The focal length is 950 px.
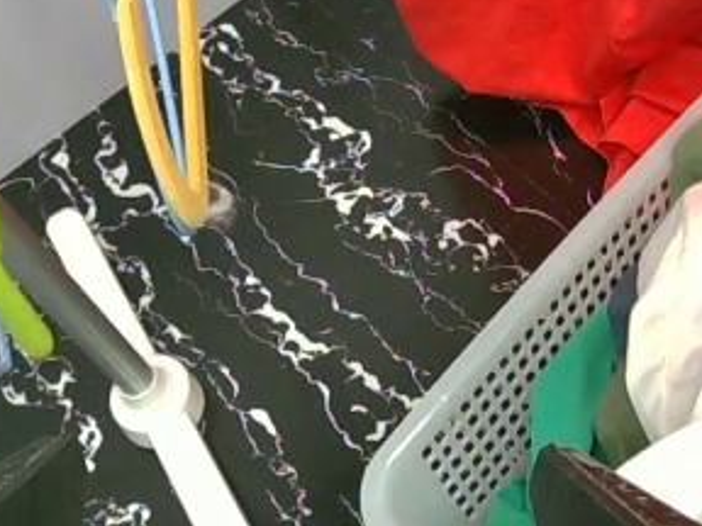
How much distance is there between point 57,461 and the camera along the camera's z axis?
0.441 feet

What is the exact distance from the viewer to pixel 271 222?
70.0cm

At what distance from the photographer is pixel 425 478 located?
1.592 feet

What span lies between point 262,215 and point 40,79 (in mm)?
222

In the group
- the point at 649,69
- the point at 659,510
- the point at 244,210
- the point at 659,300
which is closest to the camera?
the point at 659,510

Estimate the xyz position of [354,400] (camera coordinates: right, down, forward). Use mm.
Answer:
(2, 89, 608)

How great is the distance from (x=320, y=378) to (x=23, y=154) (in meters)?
0.351

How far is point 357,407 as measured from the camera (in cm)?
60.4

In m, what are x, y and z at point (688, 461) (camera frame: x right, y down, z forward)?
(0.119, 0.070, 0.334)

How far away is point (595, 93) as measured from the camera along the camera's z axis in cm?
62.8

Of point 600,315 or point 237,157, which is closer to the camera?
point 600,315

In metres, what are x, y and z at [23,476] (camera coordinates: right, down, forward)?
(-0.043, 0.028, 0.120)

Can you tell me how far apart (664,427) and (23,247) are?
0.319 m

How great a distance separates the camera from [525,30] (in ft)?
1.973

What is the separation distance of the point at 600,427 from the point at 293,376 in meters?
0.229

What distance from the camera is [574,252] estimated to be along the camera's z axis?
0.504 m

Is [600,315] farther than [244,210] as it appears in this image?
No

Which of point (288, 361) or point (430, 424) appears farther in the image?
point (288, 361)

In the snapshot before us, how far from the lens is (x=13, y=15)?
0.714 metres

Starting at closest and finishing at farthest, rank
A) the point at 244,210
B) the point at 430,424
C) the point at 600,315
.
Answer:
the point at 430,424
the point at 600,315
the point at 244,210

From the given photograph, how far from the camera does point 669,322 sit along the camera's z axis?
41.6cm

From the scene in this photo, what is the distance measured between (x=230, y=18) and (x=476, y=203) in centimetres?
30.0
